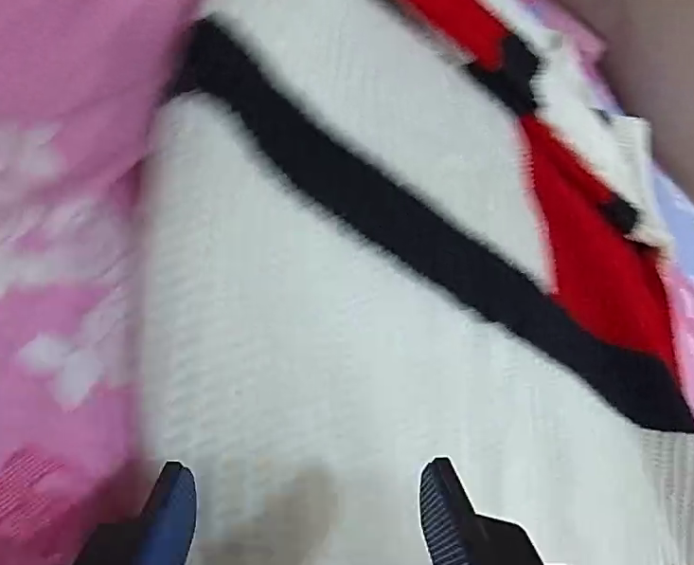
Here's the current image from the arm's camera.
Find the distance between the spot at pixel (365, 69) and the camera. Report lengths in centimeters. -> Approximately 25.3 cm
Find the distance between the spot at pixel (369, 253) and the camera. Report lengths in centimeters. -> Approximately 20.1 cm
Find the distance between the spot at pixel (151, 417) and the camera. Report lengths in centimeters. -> Approximately 12.8 cm
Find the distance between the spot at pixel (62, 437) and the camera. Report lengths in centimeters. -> Approximately 11.3 cm
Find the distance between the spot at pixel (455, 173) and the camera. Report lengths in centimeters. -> Approximately 26.7 cm
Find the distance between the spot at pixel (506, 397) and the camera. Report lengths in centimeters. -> Approximately 22.3 cm
